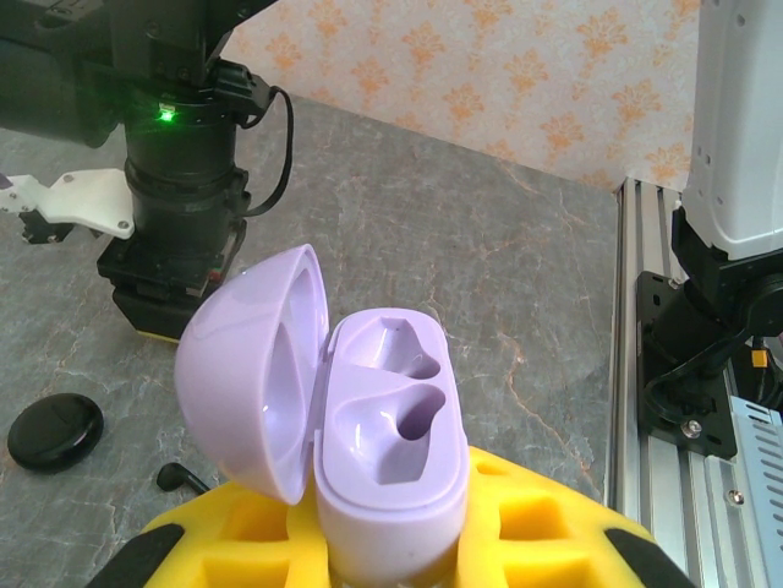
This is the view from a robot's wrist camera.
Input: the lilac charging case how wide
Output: 1.7in.
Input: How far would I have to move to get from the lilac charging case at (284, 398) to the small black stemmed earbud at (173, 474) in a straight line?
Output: 10.5in.
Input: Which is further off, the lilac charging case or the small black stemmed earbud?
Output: The small black stemmed earbud.
